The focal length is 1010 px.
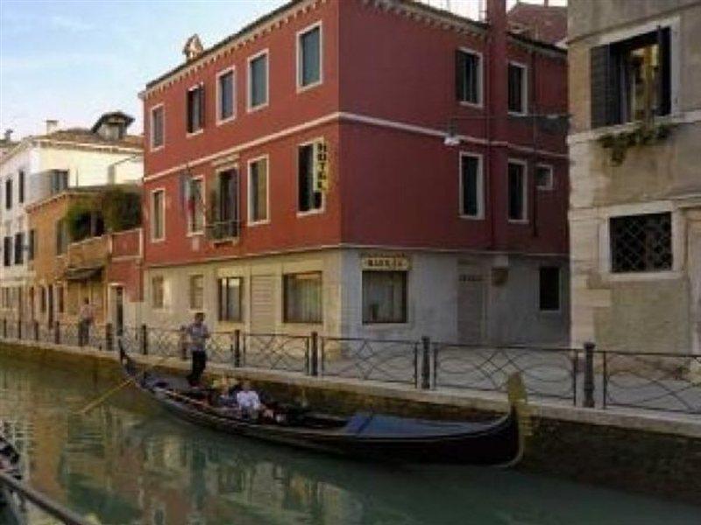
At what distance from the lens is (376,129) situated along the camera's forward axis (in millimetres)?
20047

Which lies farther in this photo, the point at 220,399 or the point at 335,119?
the point at 335,119

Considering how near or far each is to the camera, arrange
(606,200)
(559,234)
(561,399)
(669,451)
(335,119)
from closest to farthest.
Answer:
(669,451) → (561,399) → (606,200) → (335,119) → (559,234)

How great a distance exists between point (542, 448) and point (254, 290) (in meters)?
12.0

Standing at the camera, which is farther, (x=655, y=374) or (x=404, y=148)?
(x=404, y=148)

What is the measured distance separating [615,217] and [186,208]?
1341cm

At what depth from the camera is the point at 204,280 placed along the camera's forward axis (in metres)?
24.6

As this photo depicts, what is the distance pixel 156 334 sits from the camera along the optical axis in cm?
2639

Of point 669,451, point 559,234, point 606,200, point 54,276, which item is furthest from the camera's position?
point 54,276

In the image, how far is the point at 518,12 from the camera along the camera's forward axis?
117ft

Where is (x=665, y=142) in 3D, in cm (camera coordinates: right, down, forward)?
(436, -167, 1395)

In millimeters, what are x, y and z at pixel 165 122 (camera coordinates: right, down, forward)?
(-4905, -3723, 26688)

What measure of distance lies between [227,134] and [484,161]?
236 inches

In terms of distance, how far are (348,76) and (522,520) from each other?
38.1ft

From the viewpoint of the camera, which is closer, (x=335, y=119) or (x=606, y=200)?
(x=606, y=200)

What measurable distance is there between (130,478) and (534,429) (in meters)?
4.88

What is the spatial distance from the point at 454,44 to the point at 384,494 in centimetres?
1305

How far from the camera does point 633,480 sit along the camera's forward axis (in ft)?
33.8

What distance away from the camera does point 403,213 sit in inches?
807

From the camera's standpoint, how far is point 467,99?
22125mm

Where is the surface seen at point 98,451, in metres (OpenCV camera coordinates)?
(-3.59, 2.69, 14.36)

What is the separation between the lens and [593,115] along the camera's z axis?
14984 millimetres

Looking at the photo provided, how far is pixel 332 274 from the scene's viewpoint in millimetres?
19656
